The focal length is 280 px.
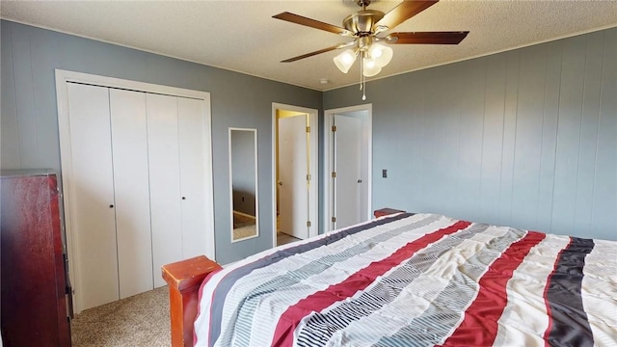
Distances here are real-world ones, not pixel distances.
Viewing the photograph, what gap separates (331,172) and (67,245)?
3030 millimetres

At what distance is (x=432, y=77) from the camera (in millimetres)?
3088

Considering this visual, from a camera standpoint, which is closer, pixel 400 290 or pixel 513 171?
pixel 400 290

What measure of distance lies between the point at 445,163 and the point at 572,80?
1186 millimetres

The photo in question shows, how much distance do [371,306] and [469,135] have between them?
2.48 meters

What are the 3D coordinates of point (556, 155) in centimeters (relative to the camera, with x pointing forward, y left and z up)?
(240, -210, 15)

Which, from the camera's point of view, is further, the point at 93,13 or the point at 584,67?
the point at 584,67

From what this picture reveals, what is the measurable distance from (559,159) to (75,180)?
3989 millimetres

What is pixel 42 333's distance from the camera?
1644 millimetres

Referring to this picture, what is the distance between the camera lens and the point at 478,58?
277 cm

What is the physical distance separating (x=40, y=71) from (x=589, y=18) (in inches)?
157

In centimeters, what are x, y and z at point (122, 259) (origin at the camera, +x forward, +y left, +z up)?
(256, 167, -78)

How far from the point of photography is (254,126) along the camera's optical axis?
3439 mm

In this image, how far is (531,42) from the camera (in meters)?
2.44

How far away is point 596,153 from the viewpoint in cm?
223

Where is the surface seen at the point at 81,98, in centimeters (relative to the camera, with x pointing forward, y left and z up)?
(229, 183, 60)

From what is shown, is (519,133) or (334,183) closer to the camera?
(519,133)

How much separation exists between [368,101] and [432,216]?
1832 mm

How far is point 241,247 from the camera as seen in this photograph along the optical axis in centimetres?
339

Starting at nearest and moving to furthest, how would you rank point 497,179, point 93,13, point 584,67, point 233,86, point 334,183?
1. point 93,13
2. point 584,67
3. point 497,179
4. point 233,86
5. point 334,183

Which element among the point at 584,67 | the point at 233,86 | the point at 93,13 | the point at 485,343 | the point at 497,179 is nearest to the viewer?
the point at 485,343

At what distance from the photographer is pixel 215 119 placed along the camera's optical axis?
10.1ft

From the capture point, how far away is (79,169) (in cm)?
230
